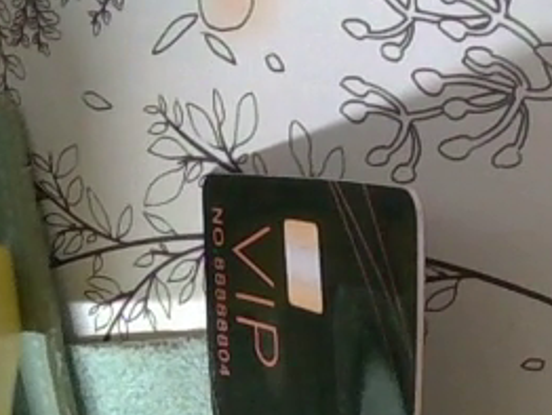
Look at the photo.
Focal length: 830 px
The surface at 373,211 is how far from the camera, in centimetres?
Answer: Its depth is about 9.2 centimetres.
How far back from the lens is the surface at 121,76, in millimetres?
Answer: I'd estimate 129 millimetres.
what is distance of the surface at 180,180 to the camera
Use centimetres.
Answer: Roughly 12.5 centimetres.
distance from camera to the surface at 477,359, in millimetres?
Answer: 104 millimetres.
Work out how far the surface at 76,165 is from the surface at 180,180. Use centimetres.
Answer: Estimated: 2.0 centimetres.
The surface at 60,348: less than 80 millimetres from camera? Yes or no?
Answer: No
